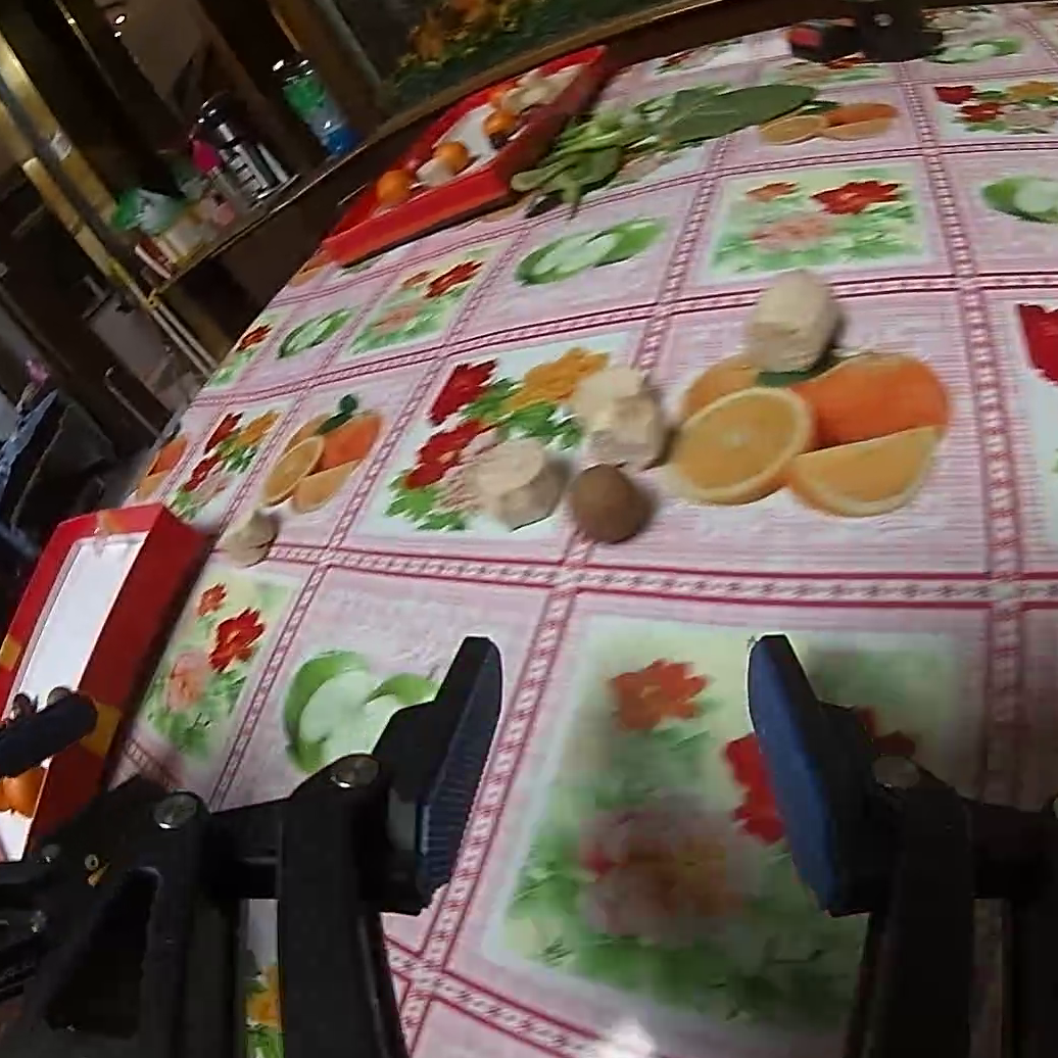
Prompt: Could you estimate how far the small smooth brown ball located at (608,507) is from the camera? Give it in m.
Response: around 0.173 metres

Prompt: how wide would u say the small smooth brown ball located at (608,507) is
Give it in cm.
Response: around 2.3 centimetres

